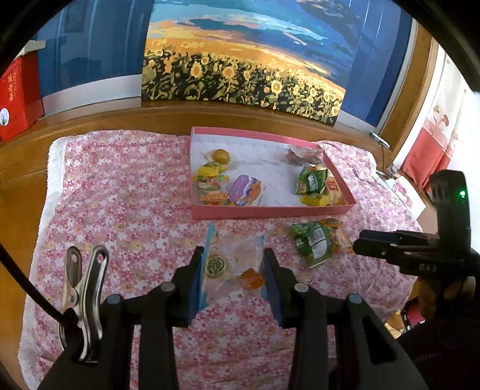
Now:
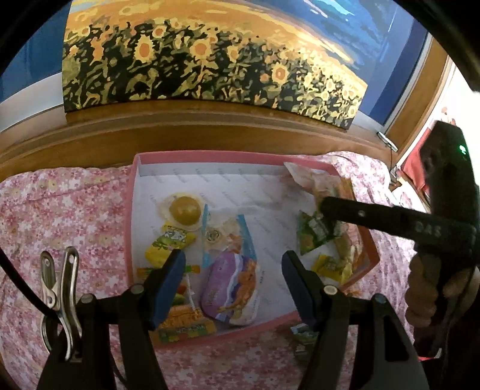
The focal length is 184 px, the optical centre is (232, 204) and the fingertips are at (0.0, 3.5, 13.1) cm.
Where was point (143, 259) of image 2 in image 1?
[197, 172]
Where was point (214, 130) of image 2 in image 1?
[237, 120]
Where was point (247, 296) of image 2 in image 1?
[255, 196]
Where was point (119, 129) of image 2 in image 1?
[182, 112]
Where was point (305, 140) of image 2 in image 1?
[299, 130]
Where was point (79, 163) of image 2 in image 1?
[152, 130]
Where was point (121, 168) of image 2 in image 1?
[180, 136]
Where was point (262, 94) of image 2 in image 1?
[266, 100]
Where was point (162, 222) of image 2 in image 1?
[206, 162]
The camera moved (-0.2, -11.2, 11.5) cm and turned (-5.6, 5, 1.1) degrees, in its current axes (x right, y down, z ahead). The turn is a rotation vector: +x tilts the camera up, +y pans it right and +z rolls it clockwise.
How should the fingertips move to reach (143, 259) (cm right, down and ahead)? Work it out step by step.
Same point in image 1: (197, 172)
Lens distortion: large, but it has little effect on this depth
With the camera's turn undone = (197, 172) rotated by (5.6, -5, -1.1) degrees = (178, 153)
Shift in y = 153 − 259 = -106 px
Pixels from centre = 153 − 204 = -51 px
Depth = (focal length × move down − pixels from centre × move ahead) ÷ shift = (184 × (-11.2) − (-51) × 11.5) ÷ (-106) = (-2060.8 − (-586.5)) ÷ (-106) = -1474.3 ÷ (-106) = 13.9 cm
Right of the camera ≈ -7.5 cm
Down from the camera ≈ 4.7 cm
From the fingertips = (right, down, depth) − fingertips = (-7.5, 4.7, 13.9) − (0.0, 3.5, 13.1) = (-7.5, 1.2, 0.8) cm
Is that point where the fingertips would close? no
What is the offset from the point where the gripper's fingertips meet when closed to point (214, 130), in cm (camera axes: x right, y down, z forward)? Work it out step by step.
Same point in image 1: (237, 120)
Lens distortion: too large to triangulate
Depth ≈ 19.3 cm
Right of the camera ≈ -2.0 cm
Down from the camera ≈ -8.3 cm
From the fingertips = (right, down, depth) − fingertips = (-2.0, -8.3, 19.3) − (0.0, 3.5, 13.1) = (-2.0, -11.8, 6.2) cm
Is that point where the fingertips would close? no
